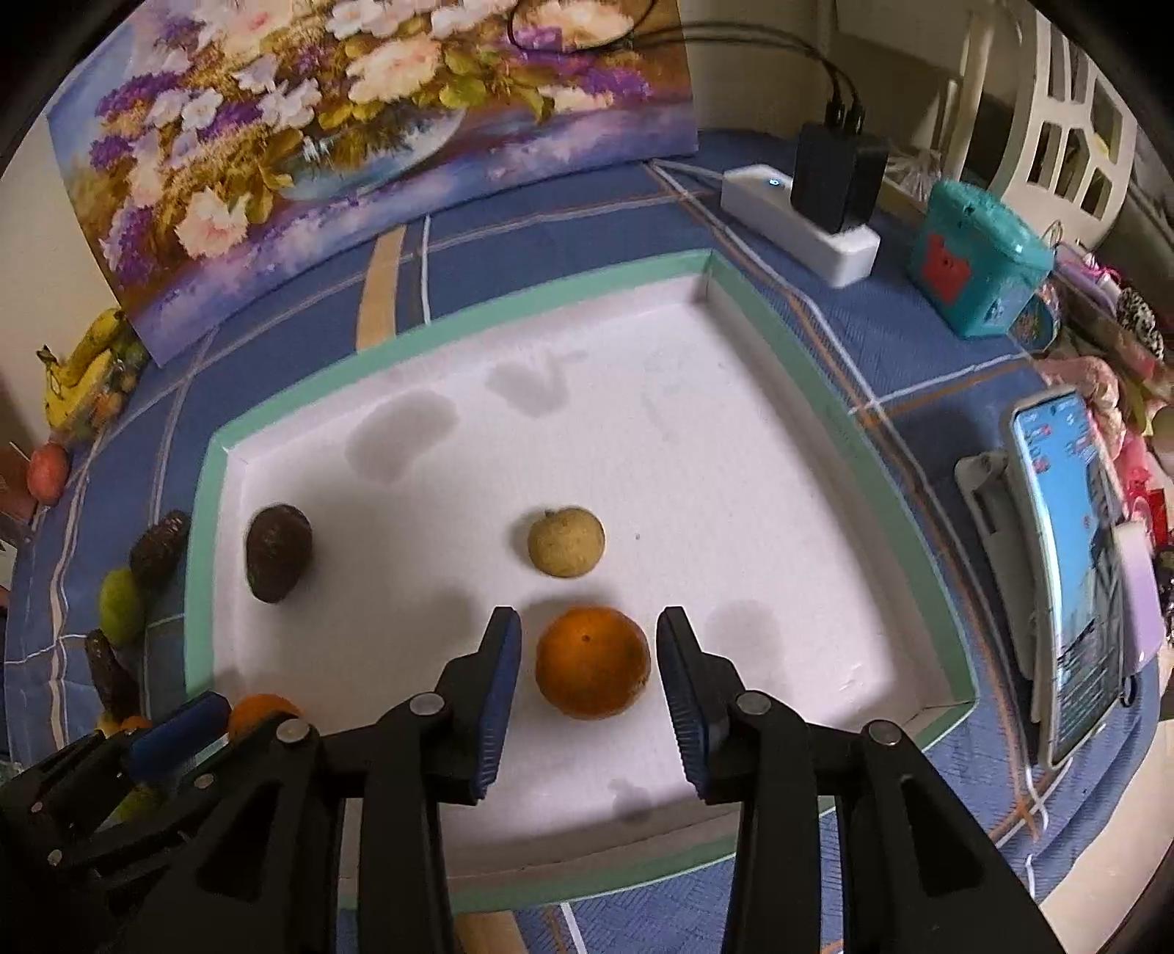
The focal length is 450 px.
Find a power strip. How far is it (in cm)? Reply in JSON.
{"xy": [800, 221], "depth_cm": 21.6}
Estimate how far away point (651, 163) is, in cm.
31.2
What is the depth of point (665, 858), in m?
0.10
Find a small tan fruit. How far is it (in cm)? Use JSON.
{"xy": [566, 541], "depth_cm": 14.5}
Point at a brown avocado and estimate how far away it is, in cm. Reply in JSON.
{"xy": [277, 544], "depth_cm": 15.4}
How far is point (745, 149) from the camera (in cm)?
32.9
